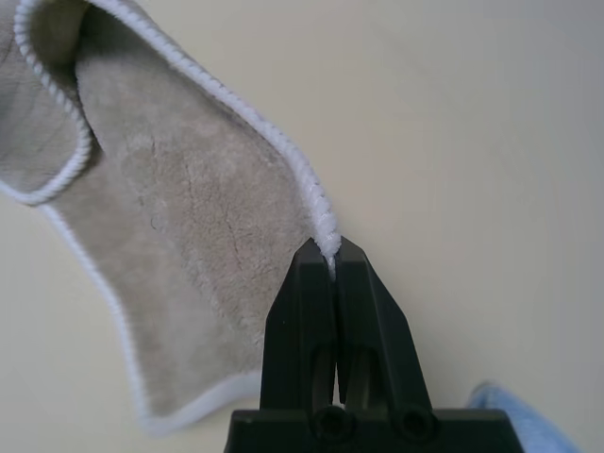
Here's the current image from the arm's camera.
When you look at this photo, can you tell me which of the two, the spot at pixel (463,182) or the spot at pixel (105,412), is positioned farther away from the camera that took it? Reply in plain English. The spot at pixel (463,182).
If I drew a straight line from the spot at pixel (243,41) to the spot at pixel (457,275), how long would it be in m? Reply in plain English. They're about 0.26 metres apart.
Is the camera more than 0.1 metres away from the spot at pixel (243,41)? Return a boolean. true
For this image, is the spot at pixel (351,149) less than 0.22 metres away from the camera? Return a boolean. false
